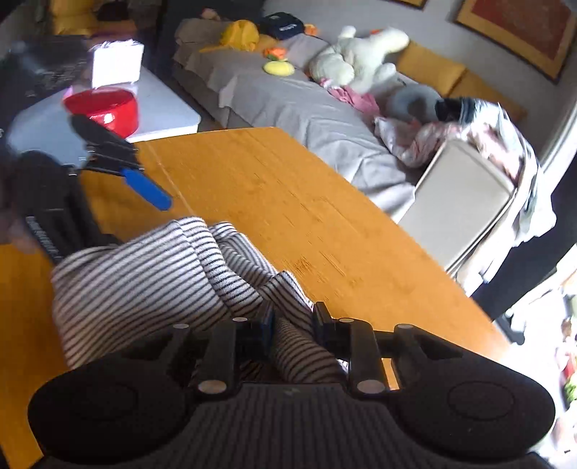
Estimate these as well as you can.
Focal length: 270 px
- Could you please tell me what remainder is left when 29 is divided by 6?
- A remainder of 5
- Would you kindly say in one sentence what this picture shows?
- The picture shows black gripper parts near a crumpled striped cloth on a wooden table, with a cluttered sofa in the background.
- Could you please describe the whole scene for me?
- A striped piece of fabric lies bunched up on an orange-brown wooden table, with black gripper parts in the foreground and another dark device at the left. Behind the table is a sofa with a grey cover, holding plush toys and a pile of clothes. A round red object sits on a pale surface at the upper left, and framed pictures hang on the wall.
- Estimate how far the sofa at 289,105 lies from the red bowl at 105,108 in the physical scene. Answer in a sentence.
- That's roughly 731 mm.
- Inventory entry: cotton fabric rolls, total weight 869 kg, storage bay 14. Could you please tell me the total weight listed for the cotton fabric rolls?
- The listed total weight is 869 kg.
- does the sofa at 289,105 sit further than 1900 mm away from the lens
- No.
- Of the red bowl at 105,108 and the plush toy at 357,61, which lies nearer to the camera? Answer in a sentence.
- The red bowl is closer to the camera.
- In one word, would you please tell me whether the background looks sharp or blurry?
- Blurry
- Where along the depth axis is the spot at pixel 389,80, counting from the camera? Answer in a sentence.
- It's about 1132 mm away.
